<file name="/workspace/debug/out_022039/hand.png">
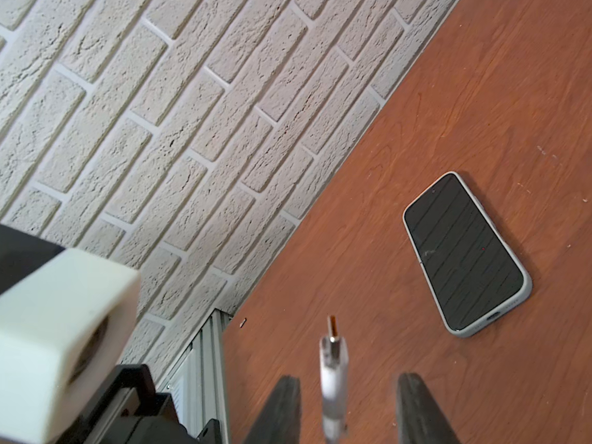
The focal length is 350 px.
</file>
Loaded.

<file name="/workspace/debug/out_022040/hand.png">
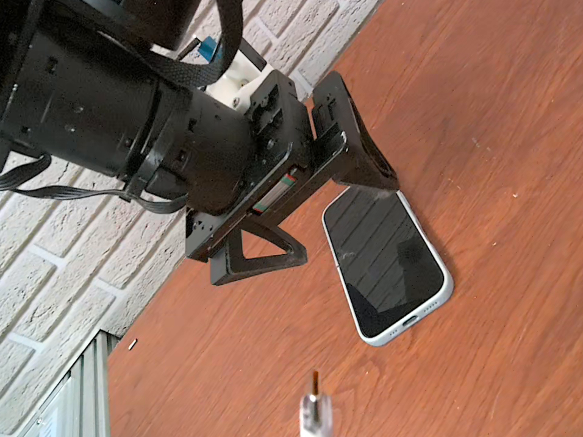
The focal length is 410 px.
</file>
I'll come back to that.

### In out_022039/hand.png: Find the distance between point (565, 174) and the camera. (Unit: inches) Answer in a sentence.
It's 9.8 inches away.

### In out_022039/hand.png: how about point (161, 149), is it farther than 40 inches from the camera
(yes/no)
no

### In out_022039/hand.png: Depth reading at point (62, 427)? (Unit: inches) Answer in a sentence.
It's about 3.7 inches away.

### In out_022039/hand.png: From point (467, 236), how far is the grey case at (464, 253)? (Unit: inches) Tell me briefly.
roughly 0.6 inches

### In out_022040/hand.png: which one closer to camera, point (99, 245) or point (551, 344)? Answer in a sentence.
It's point (551, 344).

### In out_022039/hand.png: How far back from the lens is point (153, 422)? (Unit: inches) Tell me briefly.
Close to 5.6 inches.

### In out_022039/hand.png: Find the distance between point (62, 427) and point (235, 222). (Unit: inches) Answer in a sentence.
My estimate is 21.3 inches.

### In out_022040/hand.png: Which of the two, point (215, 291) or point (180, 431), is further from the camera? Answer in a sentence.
Point (215, 291) is the more distant one.

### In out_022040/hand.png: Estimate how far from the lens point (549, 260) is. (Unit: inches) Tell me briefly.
Maybe 9.0 inches.

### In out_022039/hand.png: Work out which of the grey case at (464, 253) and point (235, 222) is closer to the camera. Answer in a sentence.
The grey case at (464, 253) is closest.

